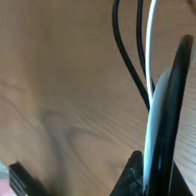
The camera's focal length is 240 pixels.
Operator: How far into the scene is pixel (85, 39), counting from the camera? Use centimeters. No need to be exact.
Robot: Roughly 33 cm from the viewpoint.
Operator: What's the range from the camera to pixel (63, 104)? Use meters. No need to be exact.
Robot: 0.41 m.
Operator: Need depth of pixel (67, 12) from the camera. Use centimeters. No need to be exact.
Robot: 35 cm, roughly.
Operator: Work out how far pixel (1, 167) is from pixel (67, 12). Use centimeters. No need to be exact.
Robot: I'd say 86 cm.
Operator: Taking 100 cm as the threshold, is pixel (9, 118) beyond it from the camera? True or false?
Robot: false
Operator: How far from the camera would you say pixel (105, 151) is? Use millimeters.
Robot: Its depth is about 334 mm.
